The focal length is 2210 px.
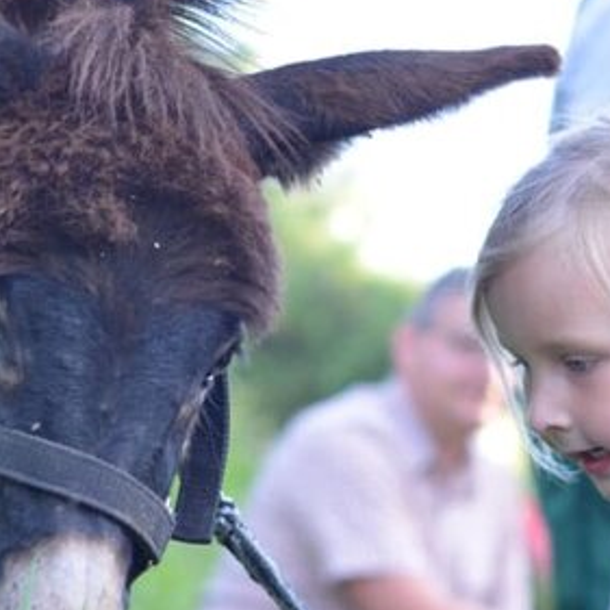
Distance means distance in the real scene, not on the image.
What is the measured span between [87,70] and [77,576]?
0.95m

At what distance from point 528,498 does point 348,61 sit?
8.13m

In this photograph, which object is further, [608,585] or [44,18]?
[608,585]

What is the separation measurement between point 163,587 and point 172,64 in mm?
8304

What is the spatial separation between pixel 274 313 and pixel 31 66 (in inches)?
25.0

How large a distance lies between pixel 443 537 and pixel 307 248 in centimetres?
952

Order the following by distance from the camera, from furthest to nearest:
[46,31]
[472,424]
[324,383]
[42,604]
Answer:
1. [324,383]
2. [472,424]
3. [46,31]
4. [42,604]

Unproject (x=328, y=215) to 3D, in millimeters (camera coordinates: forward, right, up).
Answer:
(17601, 190, 709)

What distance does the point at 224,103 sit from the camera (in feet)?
13.6

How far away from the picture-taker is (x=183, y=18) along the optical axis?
450 centimetres

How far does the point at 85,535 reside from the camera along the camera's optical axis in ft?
11.8

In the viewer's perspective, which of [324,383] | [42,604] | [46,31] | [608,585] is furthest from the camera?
[324,383]

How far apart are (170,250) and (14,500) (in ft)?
1.69

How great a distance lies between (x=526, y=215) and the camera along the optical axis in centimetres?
365

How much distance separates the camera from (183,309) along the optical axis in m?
3.85

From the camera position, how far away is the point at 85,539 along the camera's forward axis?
3591 mm

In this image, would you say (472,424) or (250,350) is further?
(472,424)

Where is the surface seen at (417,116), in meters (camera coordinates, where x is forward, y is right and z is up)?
(4.31, 0.22, 0.37)

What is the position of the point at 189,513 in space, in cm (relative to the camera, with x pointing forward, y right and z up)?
(401, -21, -37)

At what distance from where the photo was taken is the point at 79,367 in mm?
3725

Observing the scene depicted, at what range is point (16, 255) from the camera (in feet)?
12.6

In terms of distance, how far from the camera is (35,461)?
12.0ft

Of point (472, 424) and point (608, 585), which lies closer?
point (608, 585)
